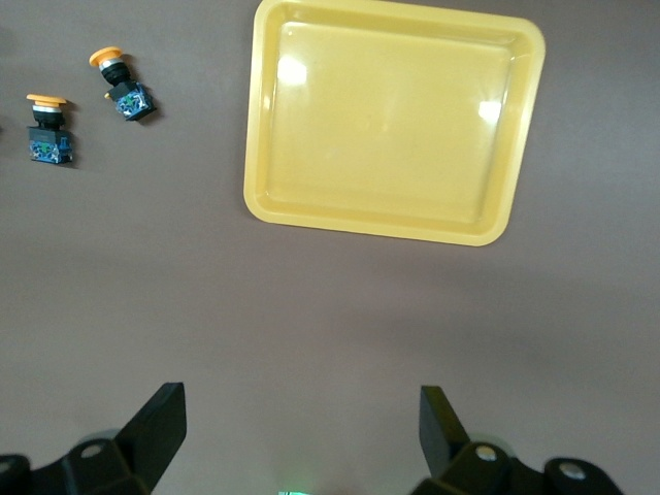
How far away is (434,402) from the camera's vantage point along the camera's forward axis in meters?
0.13

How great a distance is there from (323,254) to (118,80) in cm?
32.7

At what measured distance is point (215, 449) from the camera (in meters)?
0.62

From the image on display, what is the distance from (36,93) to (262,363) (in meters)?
0.46

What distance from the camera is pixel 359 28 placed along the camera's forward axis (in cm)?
47.3

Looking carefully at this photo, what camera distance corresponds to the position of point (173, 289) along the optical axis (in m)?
0.56

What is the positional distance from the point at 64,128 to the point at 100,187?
0.275 feet

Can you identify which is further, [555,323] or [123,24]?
[555,323]

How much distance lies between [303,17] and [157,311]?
1.425 feet

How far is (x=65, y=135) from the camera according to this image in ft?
1.64

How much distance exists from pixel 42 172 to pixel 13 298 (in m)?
0.19

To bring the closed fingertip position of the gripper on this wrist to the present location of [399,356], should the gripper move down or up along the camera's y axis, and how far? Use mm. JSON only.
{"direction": "down", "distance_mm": 95}

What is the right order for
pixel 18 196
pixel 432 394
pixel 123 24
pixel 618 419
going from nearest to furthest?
pixel 432 394 → pixel 123 24 → pixel 18 196 → pixel 618 419

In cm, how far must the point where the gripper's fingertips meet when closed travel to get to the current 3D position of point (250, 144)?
38.7

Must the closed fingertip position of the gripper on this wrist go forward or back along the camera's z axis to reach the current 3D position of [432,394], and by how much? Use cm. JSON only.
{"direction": "back", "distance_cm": 2.6}

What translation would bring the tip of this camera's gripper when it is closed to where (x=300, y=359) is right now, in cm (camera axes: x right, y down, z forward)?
(-3.6, 10.1, 41.7)

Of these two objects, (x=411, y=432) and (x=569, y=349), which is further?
(x=411, y=432)

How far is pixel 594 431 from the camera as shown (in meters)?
0.60

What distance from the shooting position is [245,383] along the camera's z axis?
23.31 inches

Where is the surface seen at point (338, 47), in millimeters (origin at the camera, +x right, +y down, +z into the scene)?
(7, -243, 480)

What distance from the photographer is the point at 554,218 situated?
52.4 centimetres

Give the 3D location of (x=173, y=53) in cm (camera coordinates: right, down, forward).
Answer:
(-19.5, -24.0, 48.5)

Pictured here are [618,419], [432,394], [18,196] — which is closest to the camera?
[432,394]

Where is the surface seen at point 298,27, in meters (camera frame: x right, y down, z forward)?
(-0.041, -0.266, 0.475)

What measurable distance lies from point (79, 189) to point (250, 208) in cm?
23.5

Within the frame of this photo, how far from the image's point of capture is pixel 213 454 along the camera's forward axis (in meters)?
0.62

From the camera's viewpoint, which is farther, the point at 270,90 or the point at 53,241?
the point at 53,241
